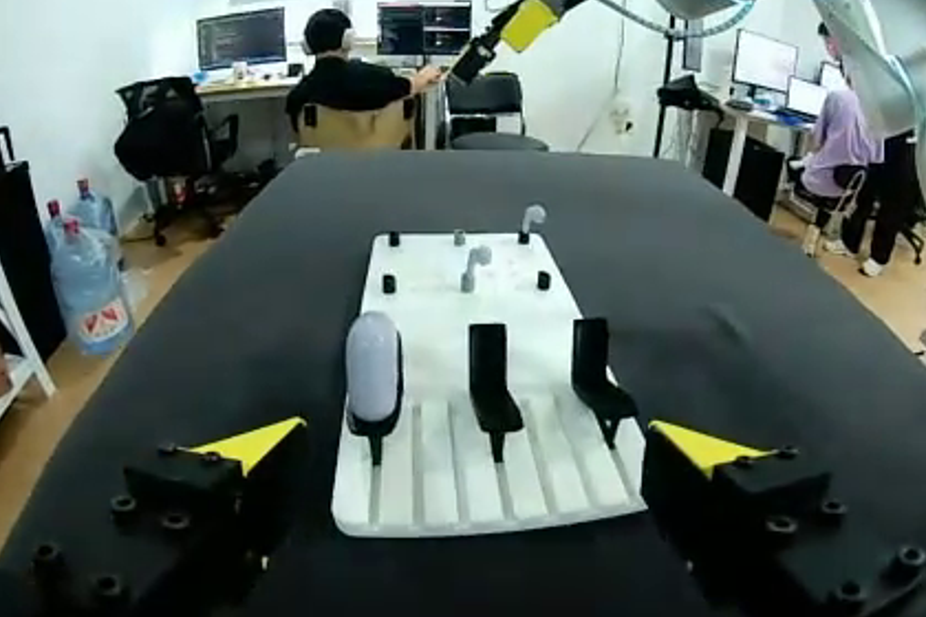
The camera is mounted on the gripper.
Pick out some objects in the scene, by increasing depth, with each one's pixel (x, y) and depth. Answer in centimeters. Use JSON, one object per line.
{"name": "white slotted board", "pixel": [435, 474], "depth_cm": 20.4}
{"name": "gray oval object", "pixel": [373, 344], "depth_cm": 21.5}
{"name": "large water bottle", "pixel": [87, 276], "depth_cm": 114.6}
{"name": "wooden chair", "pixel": [322, 128], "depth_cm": 165.0}
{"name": "black office chair", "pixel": [168, 144], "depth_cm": 169.8}
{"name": "black office chair", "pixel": [475, 106], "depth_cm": 170.5}
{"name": "computer monitor", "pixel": [259, 36], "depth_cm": 226.4}
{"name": "computer monitor", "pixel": [805, 98], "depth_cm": 233.0}
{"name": "computer monitor", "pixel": [763, 62], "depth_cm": 236.1}
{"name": "computer monitor", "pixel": [400, 27], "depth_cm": 245.8}

